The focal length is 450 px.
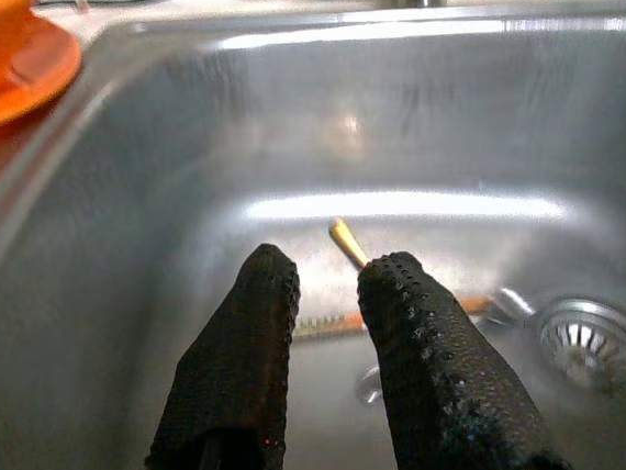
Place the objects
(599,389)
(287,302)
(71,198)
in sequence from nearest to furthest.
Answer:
(287,302)
(71,198)
(599,389)

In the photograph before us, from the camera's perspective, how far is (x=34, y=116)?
24.1 centimetres

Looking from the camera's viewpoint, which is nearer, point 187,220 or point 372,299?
point 372,299

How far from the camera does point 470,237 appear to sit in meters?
0.427

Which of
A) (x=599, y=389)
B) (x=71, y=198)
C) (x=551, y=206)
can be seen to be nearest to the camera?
(x=71, y=198)

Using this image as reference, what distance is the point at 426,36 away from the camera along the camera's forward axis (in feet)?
1.137

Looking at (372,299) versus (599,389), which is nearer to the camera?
(372,299)

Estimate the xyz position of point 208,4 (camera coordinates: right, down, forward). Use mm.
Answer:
(-93, -204, 386)

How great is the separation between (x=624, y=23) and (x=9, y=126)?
0.428 meters

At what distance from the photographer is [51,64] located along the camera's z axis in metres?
0.260

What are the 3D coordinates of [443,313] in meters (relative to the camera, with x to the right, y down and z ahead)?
(0.021, 0.013, 0.073)

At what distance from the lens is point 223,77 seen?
343mm

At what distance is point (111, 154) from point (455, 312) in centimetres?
25.8

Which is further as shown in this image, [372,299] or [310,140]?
[310,140]

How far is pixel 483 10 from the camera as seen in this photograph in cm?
34.6

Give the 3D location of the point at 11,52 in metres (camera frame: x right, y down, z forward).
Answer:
(-0.173, -0.105, 0.248)

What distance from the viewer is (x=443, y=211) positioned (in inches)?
17.12

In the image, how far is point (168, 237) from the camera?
1.139 ft

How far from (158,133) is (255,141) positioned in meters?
0.089

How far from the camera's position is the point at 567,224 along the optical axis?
42.3 cm

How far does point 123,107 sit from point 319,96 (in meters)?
0.156

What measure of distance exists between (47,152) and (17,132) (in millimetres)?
24

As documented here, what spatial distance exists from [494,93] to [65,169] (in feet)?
1.086
